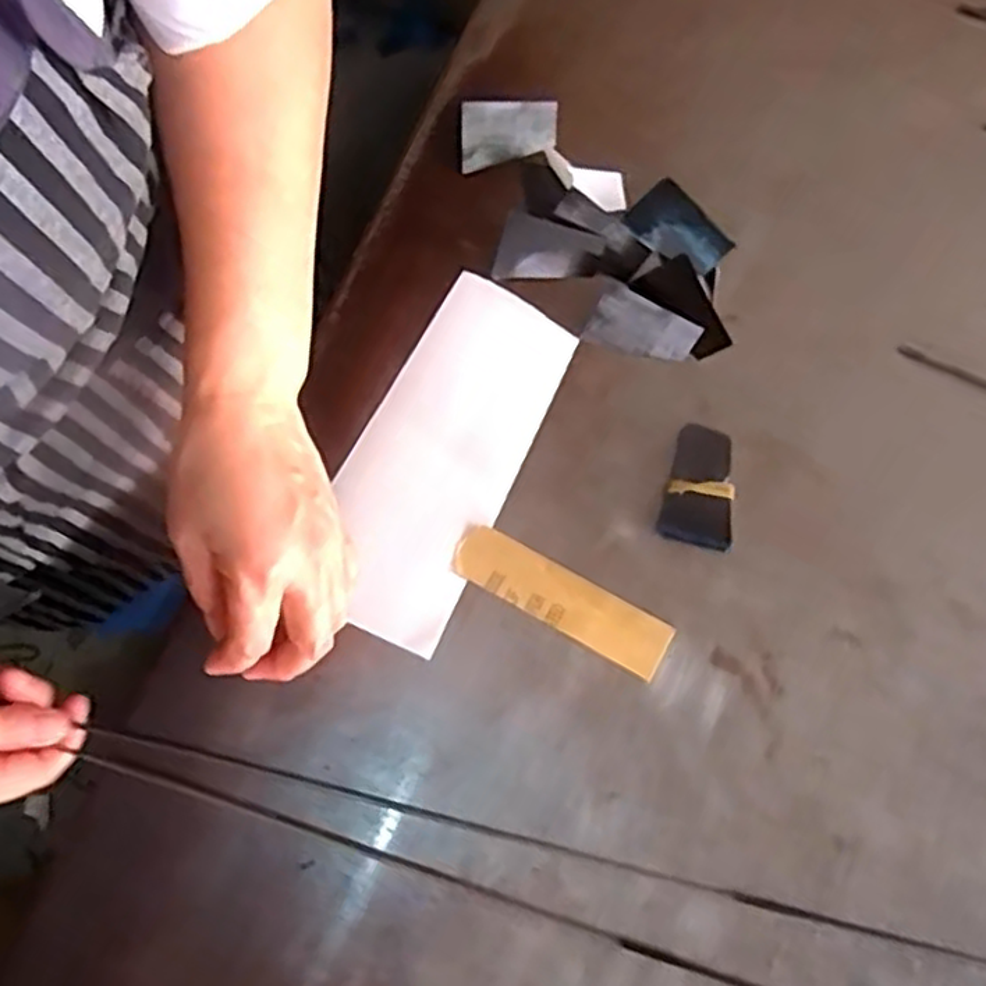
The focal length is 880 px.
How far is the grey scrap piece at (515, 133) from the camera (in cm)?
54.8
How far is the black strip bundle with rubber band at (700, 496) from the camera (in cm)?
49.7
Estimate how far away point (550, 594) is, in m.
0.478
